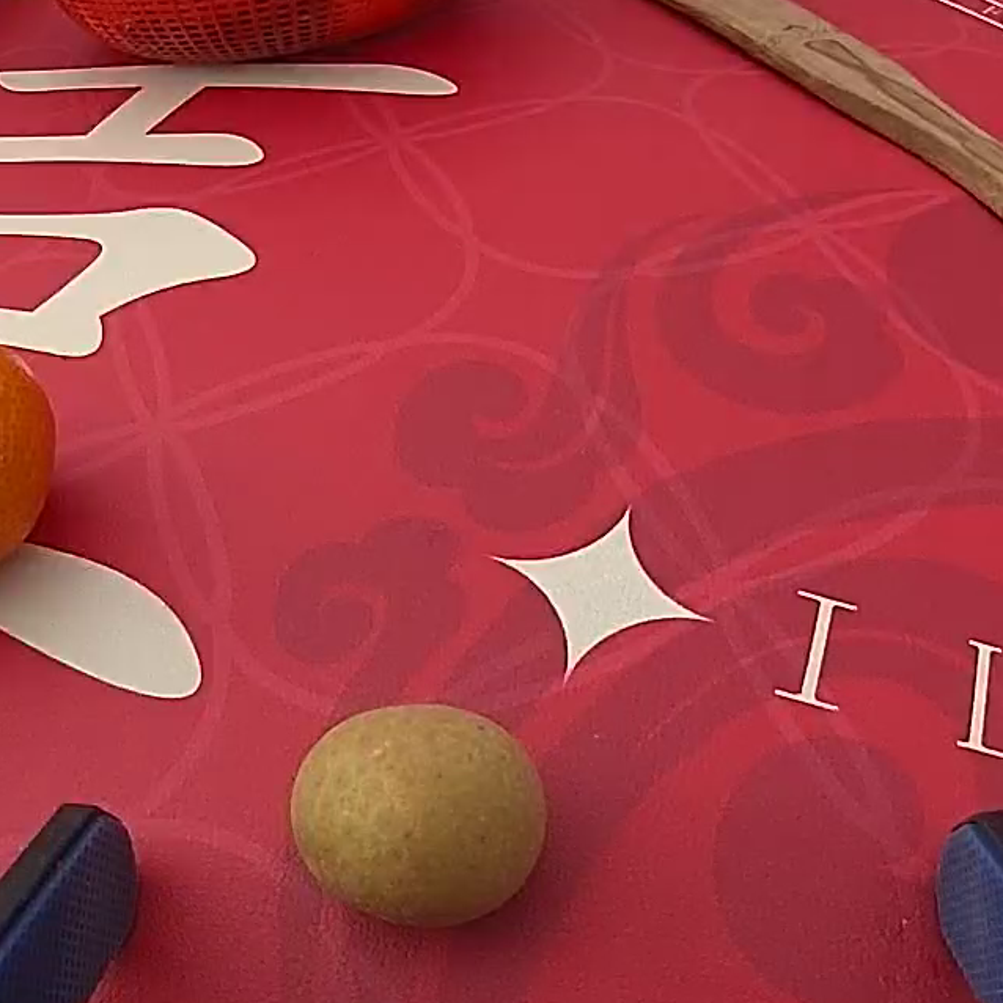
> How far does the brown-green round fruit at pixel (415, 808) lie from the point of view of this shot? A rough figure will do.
95 mm.
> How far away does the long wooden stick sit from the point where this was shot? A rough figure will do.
199 mm.
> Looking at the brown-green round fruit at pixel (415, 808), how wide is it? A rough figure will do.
27 mm.
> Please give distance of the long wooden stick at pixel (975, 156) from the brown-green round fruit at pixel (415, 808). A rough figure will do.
195 mm.
